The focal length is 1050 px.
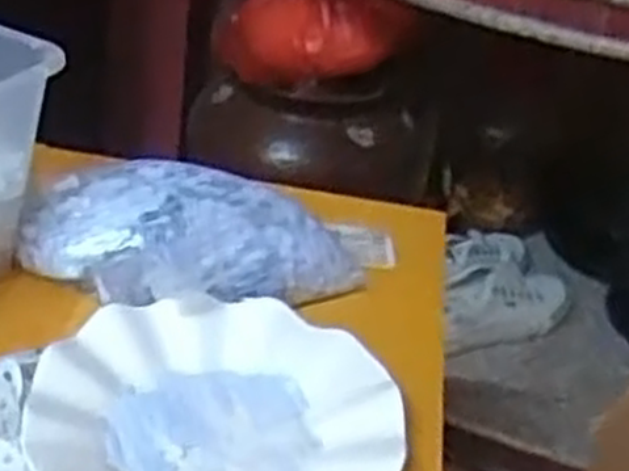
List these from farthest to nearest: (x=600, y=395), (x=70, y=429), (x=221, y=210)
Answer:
(x=600, y=395)
(x=221, y=210)
(x=70, y=429)

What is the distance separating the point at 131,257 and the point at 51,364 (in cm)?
8.7

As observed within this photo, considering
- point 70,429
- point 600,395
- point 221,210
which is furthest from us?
point 600,395

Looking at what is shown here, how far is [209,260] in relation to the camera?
23.71 inches

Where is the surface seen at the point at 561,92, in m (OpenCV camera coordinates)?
(0.330, -0.193, 1.458)

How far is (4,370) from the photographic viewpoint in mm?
520

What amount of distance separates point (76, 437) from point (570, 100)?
1.095m

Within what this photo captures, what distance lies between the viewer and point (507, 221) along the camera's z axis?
1.543 m

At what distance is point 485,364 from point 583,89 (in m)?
0.389

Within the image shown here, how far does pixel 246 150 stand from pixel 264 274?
74.5 centimetres

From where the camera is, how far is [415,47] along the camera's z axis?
4.813ft

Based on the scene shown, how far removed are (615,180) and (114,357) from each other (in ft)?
3.403

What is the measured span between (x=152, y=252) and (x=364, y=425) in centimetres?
16.0

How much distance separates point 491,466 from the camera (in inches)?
49.65

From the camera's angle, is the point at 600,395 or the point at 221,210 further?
the point at 600,395

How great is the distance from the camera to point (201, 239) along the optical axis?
0.611 meters

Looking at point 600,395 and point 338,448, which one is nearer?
point 338,448

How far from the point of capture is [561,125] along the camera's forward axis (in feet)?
4.834

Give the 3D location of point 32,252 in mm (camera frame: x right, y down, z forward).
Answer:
(-170, 10, 616)

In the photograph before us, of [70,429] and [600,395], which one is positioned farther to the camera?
[600,395]

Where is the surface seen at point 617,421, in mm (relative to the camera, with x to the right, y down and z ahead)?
(219, 136, 790)

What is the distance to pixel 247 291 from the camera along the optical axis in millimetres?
610

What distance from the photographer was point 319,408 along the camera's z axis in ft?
1.801
